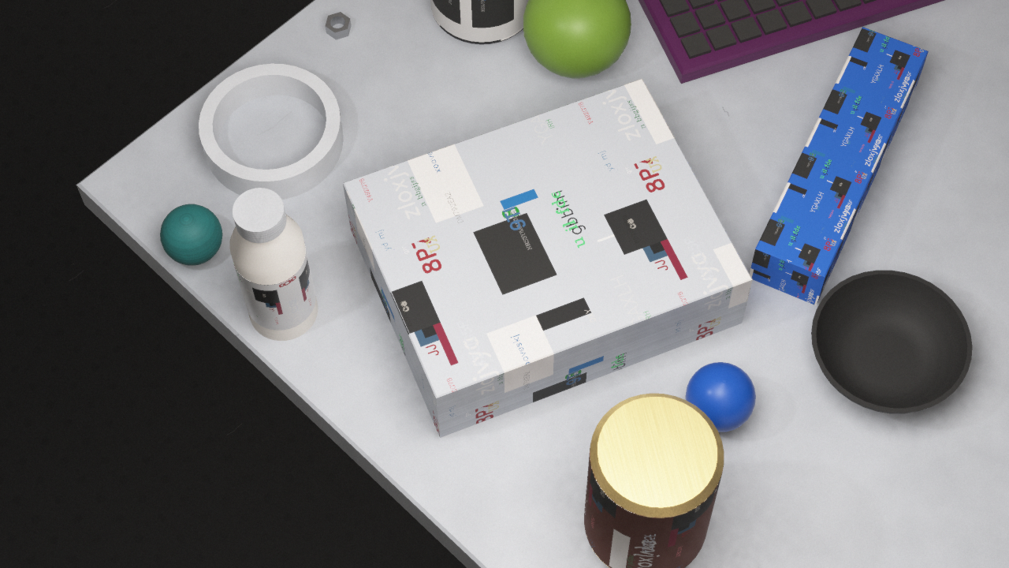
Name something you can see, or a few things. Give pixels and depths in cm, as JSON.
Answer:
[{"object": "bottle", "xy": [272, 267], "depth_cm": 104.5}, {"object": "nut", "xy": [335, 20], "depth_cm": 124.1}]

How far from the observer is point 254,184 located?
1.16 meters

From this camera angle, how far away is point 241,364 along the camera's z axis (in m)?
2.02

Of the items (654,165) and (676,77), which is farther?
(676,77)

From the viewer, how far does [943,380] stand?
109.0 cm

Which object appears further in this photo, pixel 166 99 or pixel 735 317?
pixel 166 99

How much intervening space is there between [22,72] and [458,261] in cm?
129.5

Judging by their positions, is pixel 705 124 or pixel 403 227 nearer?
pixel 403 227

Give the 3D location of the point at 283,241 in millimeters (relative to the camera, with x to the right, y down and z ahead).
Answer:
(-130, -25, 1039)

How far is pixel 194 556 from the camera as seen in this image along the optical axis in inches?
75.02

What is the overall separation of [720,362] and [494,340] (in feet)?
0.46

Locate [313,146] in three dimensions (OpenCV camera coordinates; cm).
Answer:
(-13.0, -9.3, 119.5)

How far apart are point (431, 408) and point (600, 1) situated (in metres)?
0.30

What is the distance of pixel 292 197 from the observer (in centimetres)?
117.6

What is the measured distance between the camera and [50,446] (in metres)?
1.97

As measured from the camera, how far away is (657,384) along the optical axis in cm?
110.8

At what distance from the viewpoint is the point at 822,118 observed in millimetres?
1155

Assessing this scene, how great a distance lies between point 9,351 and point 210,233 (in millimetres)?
984
